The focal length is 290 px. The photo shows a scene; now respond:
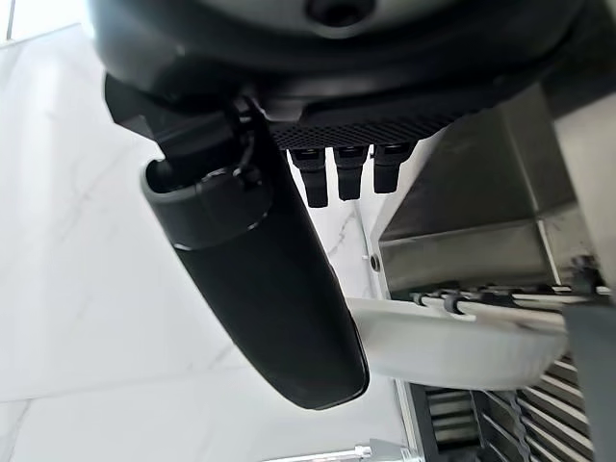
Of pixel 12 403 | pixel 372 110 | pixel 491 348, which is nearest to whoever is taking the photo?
pixel 372 110

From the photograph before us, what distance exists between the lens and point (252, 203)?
0.180 ft

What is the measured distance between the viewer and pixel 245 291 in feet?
0.206

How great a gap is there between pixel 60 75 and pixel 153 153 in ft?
1.128

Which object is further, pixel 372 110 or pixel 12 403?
pixel 12 403

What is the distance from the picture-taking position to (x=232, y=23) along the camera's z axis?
0.126ft

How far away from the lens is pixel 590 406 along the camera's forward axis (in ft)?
0.212

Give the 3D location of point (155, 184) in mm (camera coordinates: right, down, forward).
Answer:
(-29, -11, 55)

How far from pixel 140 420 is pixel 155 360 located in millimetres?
101

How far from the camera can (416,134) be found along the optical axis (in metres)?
0.081

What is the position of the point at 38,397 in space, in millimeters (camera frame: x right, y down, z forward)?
(-493, 287, 521)

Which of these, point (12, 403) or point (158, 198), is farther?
point (12, 403)

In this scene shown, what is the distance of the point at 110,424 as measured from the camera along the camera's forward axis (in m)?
0.504

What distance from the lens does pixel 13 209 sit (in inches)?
24.09

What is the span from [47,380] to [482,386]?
0.713m

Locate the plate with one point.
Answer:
(452,341)

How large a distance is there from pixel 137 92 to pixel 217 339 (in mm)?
522

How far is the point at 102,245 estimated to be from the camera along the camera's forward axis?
569 mm
